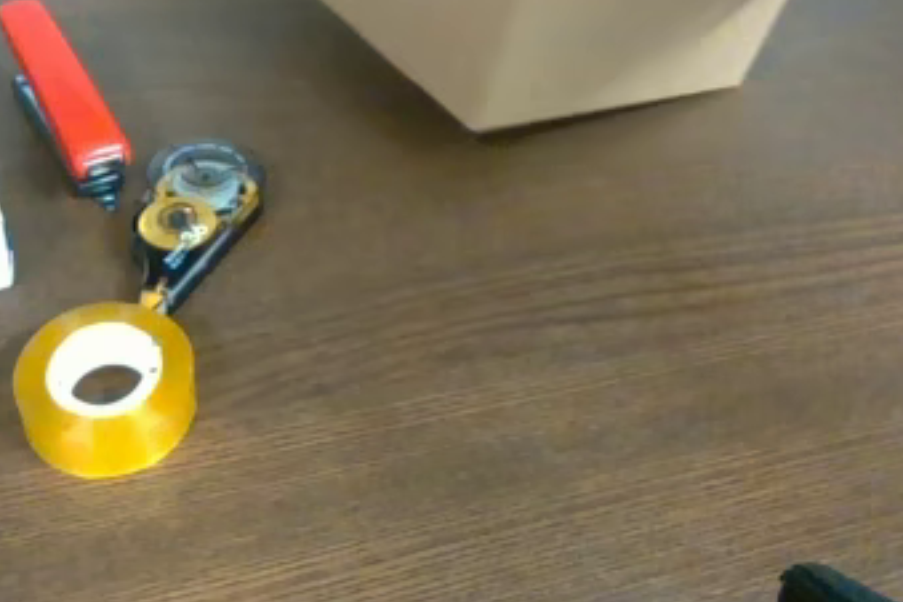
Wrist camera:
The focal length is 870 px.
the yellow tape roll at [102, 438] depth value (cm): 25.0
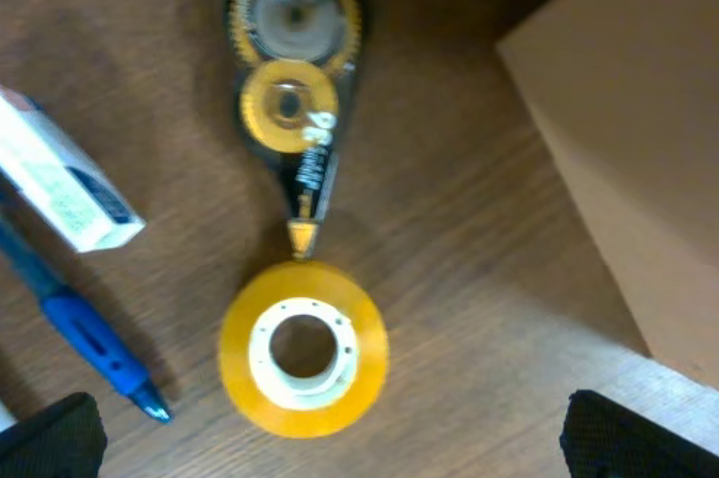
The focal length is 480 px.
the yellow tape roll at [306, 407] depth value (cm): 15.2
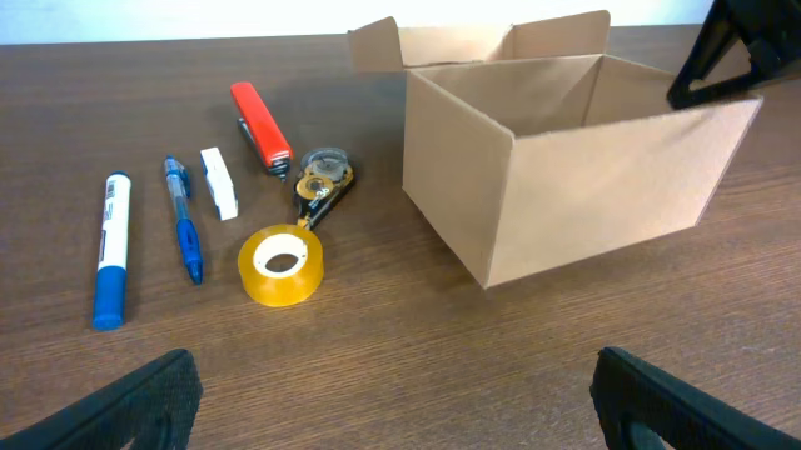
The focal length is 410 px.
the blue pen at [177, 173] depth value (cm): 32.2
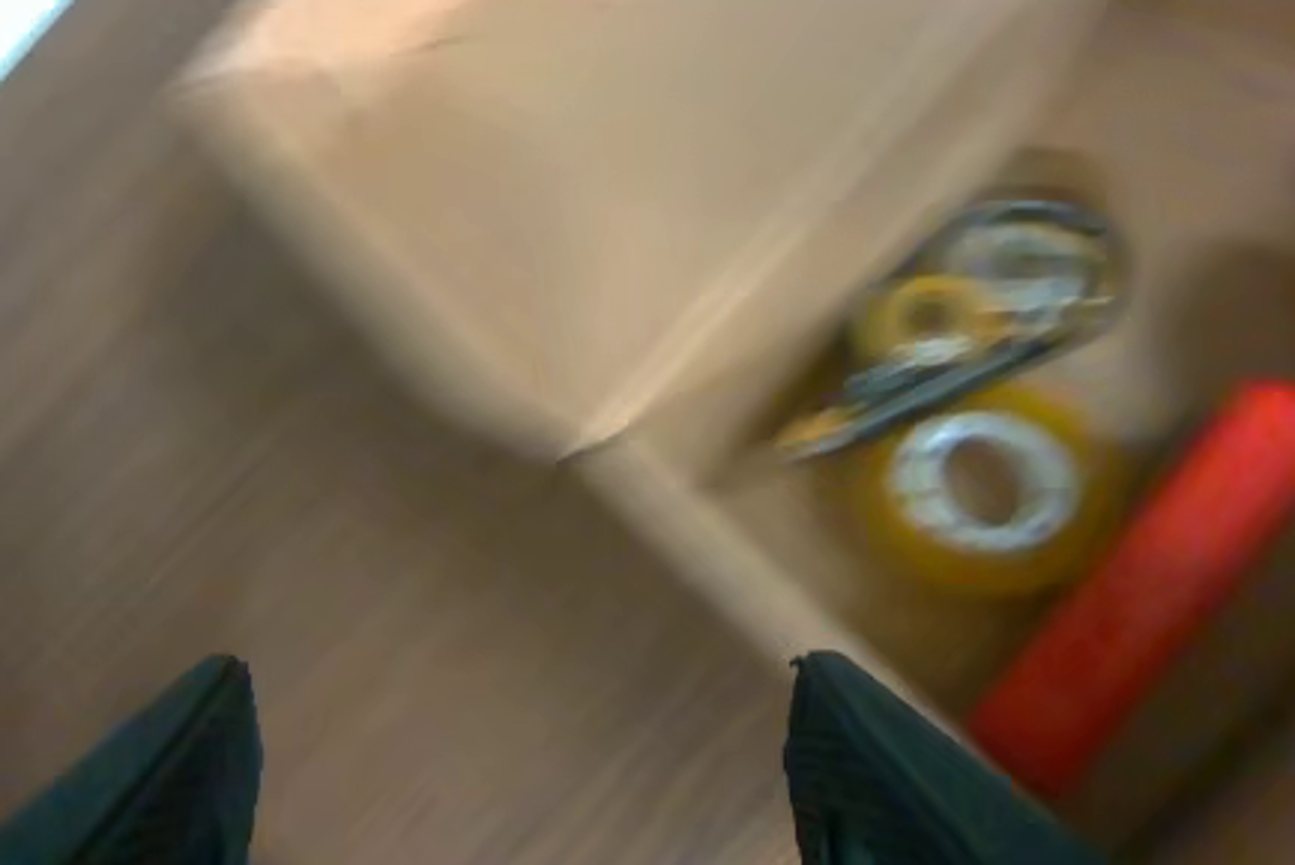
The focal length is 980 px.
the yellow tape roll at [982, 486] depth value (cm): 24.8
